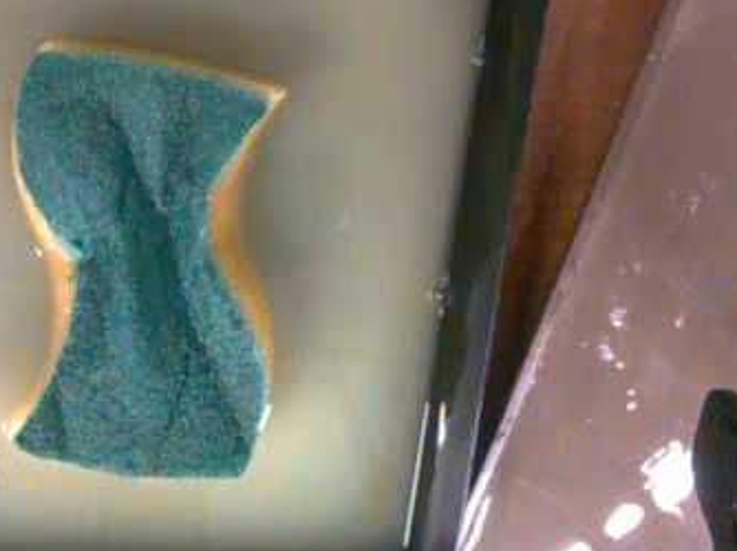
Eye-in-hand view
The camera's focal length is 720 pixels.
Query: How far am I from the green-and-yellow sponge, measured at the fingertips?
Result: About 11.2 centimeters
